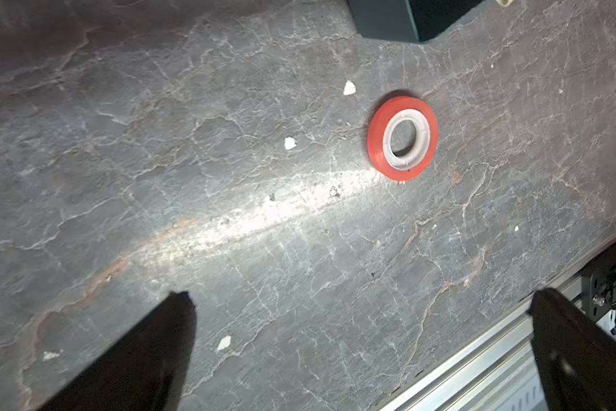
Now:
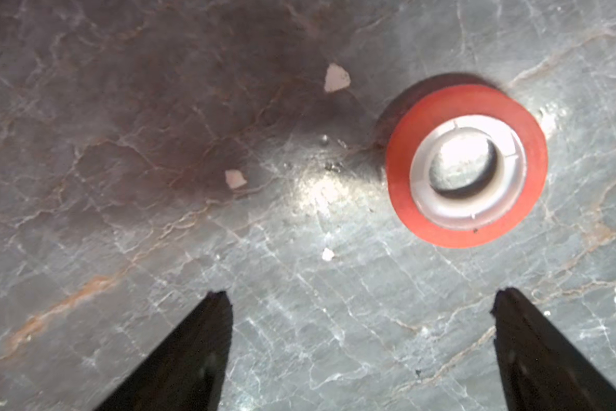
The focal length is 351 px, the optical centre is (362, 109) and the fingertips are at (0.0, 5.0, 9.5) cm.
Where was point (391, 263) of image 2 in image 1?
[364, 197]
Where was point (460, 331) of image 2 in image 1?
[395, 241]
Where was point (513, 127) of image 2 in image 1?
[425, 117]
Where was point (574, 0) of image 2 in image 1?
[444, 62]
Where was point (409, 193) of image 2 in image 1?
[381, 150]
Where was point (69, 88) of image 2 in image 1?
[205, 81]
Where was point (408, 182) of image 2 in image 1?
[381, 144]
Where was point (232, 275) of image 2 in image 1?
[276, 210]
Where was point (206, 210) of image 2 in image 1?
[269, 164]
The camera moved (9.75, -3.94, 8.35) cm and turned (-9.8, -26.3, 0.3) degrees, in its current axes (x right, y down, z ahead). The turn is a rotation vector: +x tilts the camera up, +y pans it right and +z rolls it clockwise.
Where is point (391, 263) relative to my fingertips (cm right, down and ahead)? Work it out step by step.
Same point in image 1: (364, 197)
Lens distortion: small
Corrected for the turn = (364, 197) rotated by (9.8, 26.3, -0.3) degrees = (536, 140)
Disparity in x = 536 - 391 = 145 px
Pixels from centre = 536 - 362 = 174 px
Depth = (focal length * move right - pixels from centre * move ahead) / disparity = (351 * 9.75 - 174 * 8.35) / 145 = (3422.25 - 1452.9) / 145 = 1969.35 / 145 = 13.6 cm
Right of the camera ≈ 1.1 cm
Down from the camera ≈ 5.6 cm
From the fingertips = (right, down, depth) - fingertips = (1.1, 5.6, 13.6) - (0.0, 5.0, 9.5) = (1.1, 0.6, 4.1) cm
Between the fingers? no
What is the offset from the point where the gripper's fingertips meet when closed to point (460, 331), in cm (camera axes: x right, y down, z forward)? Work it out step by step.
Same point in image 1: (395, 241)
Lens distortion: small
Corrected for the turn = (395, 241) rotated by (9.8, 26.3, -0.3) degrees = (573, 190)
Disparity in y = 190 - 331 = -141 px
Pixels from centre = 190 - 109 = 81 px
Depth = (focal length * move down - pixels from centre * move ahead) / disparity = (351 * (-3.94) - 81 * 8.35) / (-141) = (-1382.94 - 676.35) / (-141) = -2059.29 / (-141) = 14.6 cm
Right of the camera ≈ 4.1 cm
Down from the camera ≈ 8.7 cm
From the fingertips = (right, down, depth) - fingertips = (4.1, 8.7, 14.6) - (0.0, 5.0, 9.5) = (4.1, 3.7, 5.1) cm
Between the fingers? no
